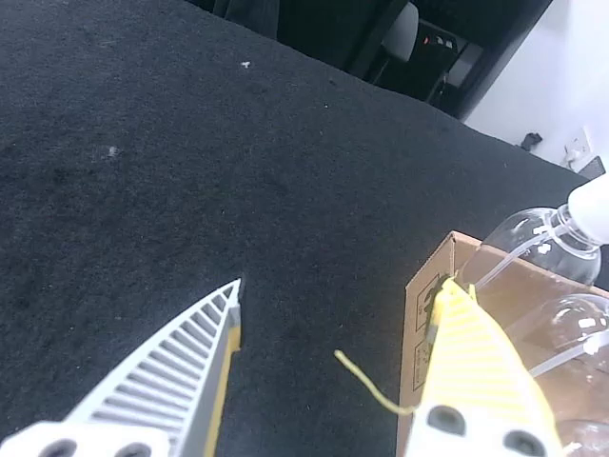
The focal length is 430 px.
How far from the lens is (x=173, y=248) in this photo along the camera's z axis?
22.6 cm

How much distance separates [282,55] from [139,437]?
0.369m

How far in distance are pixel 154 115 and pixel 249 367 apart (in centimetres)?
18.2

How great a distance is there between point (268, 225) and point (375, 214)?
0.077 m

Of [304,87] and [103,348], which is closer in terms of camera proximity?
[103,348]

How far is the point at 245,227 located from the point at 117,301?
3.16 inches

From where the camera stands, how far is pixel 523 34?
1.437m

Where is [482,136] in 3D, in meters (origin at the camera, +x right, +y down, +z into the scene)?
(0.172, -0.078, 0.396)

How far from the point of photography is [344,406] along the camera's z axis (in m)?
0.198

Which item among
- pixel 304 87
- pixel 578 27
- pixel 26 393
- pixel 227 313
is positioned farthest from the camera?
pixel 578 27

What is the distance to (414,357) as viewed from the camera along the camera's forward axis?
0.210 metres

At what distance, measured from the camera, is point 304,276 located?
0.239 meters

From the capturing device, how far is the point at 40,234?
0.210 meters

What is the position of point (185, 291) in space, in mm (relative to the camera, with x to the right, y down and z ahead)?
(-53, 34, 212)

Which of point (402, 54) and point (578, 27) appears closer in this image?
point (402, 54)

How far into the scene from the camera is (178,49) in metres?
0.350

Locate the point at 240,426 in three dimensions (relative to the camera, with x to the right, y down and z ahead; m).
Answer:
(-0.022, 0.084, 0.180)

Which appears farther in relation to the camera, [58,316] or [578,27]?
[578,27]

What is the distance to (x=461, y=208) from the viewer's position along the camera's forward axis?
1.047 feet

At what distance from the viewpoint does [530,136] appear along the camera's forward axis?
63.27 inches

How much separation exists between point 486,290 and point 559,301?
0.084ft

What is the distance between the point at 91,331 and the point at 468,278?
164 millimetres

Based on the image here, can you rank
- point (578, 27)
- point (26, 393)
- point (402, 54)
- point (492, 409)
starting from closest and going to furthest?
point (492, 409) < point (26, 393) < point (402, 54) < point (578, 27)
